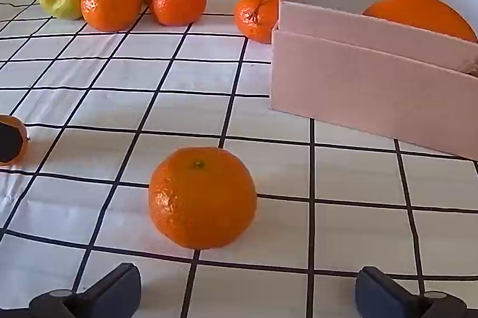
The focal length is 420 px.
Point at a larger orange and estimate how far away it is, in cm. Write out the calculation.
Location: (203, 197)
Endpoints: (148, 200), (257, 196)
Size in pixels = √((257 - 148)² + (200 - 196)²) = 109 px
True size ≈ 4.3 cm
Distance from the camera = focal length × true size / size in pixels = 420 × 4.3 / 109 = 16.6 cm
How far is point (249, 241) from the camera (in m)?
0.177
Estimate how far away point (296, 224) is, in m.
0.184
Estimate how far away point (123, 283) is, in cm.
12.1
